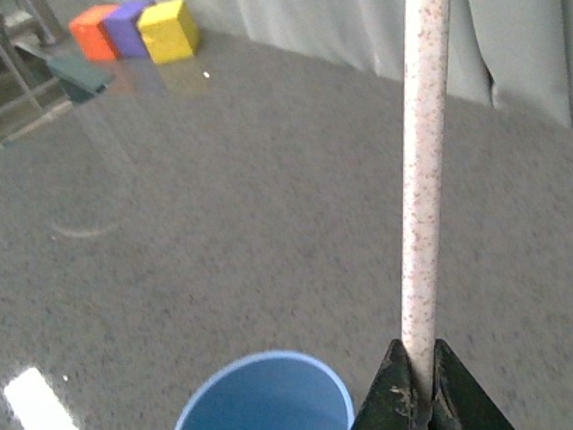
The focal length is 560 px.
What gripper opening do I need for the yellow block in m?
=> 0.077
